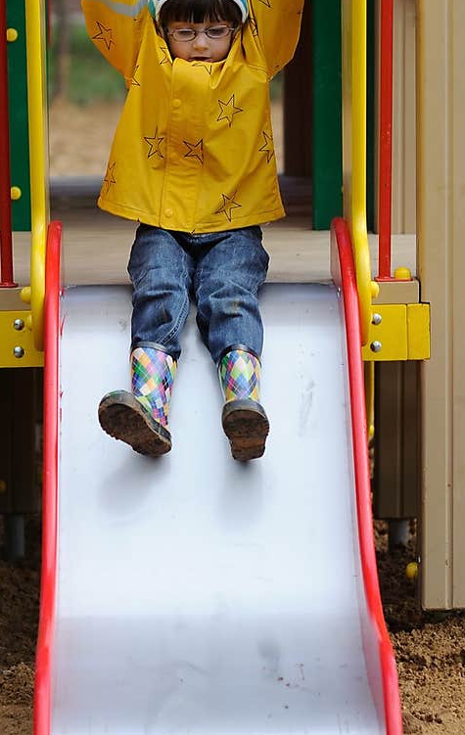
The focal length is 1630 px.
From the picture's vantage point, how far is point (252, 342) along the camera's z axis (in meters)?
3.52

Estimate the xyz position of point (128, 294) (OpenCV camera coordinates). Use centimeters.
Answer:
(-24, -17, 379)

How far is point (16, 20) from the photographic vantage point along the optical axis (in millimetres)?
4585

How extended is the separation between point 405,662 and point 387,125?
1.31m

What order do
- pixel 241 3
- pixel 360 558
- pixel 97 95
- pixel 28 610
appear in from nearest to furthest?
1. pixel 360 558
2. pixel 241 3
3. pixel 28 610
4. pixel 97 95

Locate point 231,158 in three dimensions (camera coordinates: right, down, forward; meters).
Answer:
(0.00, -0.50, 3.87)

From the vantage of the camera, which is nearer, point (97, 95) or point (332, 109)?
point (332, 109)

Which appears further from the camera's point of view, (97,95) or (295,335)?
(97,95)

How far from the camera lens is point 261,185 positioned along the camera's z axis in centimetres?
391

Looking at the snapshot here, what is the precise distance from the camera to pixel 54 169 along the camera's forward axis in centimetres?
1107

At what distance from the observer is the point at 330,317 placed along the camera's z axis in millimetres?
3685

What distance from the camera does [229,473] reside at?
134 inches

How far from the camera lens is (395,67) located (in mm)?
4637

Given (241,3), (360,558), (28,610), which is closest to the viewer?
(360,558)

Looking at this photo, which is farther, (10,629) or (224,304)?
(10,629)

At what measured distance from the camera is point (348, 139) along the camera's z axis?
376 cm

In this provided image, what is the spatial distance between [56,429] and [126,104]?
3.10 feet

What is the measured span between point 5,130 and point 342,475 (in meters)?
1.13

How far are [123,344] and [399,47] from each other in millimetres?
1566

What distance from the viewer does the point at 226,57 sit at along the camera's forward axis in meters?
3.87

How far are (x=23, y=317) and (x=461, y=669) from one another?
53.5 inches

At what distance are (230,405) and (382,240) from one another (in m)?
0.70

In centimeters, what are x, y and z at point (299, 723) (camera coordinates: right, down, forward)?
(12, 66, 304)
